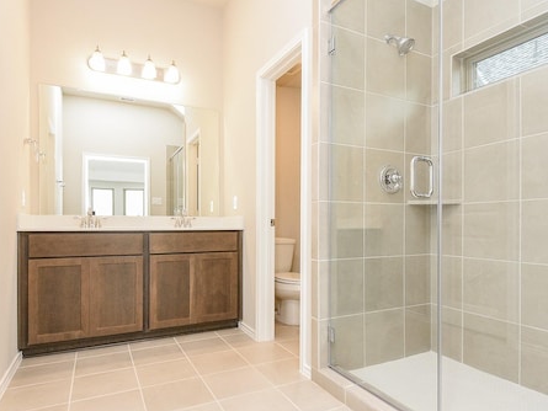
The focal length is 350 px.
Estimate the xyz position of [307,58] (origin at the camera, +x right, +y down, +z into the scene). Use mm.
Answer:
(193, -850, 2064)

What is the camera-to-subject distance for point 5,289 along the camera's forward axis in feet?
6.06

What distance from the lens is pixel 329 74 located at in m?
2.00

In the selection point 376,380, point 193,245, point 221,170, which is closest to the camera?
point 376,380

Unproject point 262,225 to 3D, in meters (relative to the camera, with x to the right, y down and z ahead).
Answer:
(-0.08, 0.15, 2.51)

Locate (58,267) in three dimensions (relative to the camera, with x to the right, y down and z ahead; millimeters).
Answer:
(-1421, 416, 2257)

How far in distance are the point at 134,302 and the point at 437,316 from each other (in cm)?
197

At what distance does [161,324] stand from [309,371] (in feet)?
3.93

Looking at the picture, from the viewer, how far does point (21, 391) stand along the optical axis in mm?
1717

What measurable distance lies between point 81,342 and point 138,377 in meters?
0.70

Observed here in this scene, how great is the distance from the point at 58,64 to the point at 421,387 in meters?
3.31

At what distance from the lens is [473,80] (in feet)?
6.84

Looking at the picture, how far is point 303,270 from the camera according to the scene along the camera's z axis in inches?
80.0

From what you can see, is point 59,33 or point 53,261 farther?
point 59,33

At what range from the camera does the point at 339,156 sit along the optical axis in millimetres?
1991

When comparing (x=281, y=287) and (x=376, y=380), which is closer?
(x=376, y=380)

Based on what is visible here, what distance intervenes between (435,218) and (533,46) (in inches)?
41.8

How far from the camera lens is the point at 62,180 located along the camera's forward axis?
106 inches

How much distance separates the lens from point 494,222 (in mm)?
1898

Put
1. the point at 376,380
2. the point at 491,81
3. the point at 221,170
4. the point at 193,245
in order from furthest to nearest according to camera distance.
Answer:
1. the point at 221,170
2. the point at 193,245
3. the point at 491,81
4. the point at 376,380

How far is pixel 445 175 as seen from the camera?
192 centimetres

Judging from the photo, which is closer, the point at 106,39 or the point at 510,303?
the point at 510,303

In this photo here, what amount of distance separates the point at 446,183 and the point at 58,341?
2.60m
